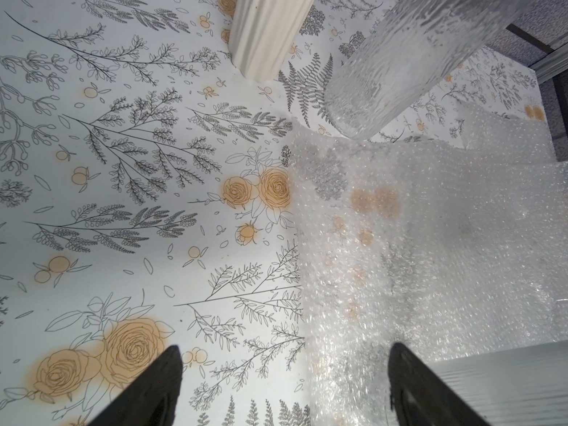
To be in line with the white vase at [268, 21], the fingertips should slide one centimetre to the left.
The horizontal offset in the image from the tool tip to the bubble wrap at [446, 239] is twenty-two centimetres to the right.
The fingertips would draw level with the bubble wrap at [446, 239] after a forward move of twenty-two centimetres.
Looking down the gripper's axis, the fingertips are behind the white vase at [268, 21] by eighteen centimetres.
